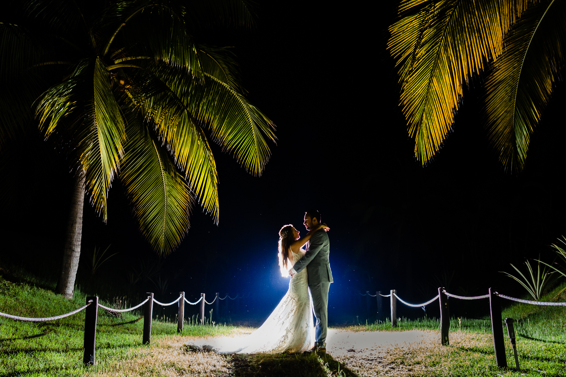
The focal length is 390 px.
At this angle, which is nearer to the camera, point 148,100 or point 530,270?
point 148,100

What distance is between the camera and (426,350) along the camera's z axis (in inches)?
243

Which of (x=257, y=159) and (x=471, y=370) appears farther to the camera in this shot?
(x=257, y=159)

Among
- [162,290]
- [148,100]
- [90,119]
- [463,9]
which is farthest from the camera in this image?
[162,290]

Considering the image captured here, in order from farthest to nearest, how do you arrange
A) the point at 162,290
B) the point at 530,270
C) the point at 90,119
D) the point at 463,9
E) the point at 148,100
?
the point at 162,290 > the point at 530,270 > the point at 148,100 > the point at 90,119 > the point at 463,9

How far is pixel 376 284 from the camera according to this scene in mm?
24375

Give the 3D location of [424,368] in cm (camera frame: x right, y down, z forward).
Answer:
(183, 233, 510)

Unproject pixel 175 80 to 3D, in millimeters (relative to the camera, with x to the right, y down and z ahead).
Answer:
(-2190, -2201, 8016)

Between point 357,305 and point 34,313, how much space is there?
56.1ft

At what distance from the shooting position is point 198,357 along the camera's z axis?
5.75m

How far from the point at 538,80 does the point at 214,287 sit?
21.2 m

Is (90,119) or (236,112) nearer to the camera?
(90,119)

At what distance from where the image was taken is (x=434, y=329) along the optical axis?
8961mm

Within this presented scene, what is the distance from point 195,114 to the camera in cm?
852

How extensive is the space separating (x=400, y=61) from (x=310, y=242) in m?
3.04

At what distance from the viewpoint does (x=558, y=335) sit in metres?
6.82

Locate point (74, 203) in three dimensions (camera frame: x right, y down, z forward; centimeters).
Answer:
(-494, 35, 933)

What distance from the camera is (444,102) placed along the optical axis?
466 cm

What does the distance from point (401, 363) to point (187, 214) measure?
19.4ft

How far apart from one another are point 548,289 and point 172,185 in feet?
36.7

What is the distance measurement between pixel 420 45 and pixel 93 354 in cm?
562

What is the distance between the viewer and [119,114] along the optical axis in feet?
21.2

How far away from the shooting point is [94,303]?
5.27m
